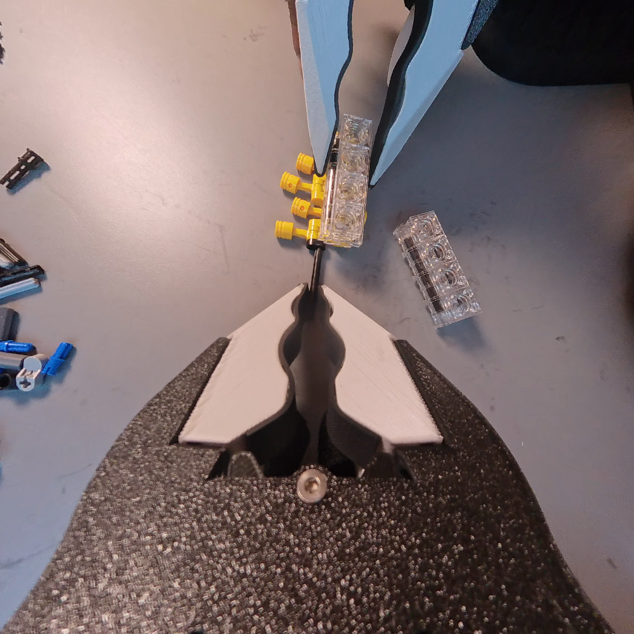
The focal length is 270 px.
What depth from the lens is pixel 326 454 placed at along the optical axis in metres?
0.14

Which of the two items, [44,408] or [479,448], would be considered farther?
[44,408]

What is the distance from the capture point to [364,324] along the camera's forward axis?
4.15 inches

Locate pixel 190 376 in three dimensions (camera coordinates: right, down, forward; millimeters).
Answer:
(-39, 18, 81)

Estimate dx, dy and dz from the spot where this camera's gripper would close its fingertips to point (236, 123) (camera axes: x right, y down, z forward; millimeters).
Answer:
(-52, -111, 20)

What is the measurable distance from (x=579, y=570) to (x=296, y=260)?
0.23 metres

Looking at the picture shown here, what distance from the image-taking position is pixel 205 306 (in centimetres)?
14.6

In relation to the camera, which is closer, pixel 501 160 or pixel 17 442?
pixel 17 442

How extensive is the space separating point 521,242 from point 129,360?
9.87 inches

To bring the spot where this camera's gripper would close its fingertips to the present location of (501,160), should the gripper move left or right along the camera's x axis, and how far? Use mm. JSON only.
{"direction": "right", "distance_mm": 136}

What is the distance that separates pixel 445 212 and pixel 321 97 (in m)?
0.11

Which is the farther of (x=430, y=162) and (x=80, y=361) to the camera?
(x=430, y=162)

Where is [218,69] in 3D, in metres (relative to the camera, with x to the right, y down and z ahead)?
(-0.067, -0.168, 0.180)

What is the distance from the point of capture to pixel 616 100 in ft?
0.74

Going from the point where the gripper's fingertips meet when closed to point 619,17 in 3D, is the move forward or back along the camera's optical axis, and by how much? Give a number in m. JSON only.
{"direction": "forward", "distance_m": 0.064}

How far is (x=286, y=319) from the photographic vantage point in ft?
0.35

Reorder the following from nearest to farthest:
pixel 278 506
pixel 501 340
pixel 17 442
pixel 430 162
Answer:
pixel 278 506, pixel 17 442, pixel 501 340, pixel 430 162

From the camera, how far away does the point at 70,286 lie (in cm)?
13.8

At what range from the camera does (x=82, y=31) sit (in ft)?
0.56

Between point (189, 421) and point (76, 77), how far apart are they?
231 mm

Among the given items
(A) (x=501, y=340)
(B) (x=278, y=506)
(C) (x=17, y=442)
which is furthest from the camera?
(A) (x=501, y=340)

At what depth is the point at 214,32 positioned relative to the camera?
0.19 metres

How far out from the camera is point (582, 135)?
0.695 ft

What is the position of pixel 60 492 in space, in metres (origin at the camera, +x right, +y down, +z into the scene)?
(-0.115, 0.078, 0.119)

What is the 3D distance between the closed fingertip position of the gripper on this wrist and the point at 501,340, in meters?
0.12

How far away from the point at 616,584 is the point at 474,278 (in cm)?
17.9

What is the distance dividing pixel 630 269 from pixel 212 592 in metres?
0.29
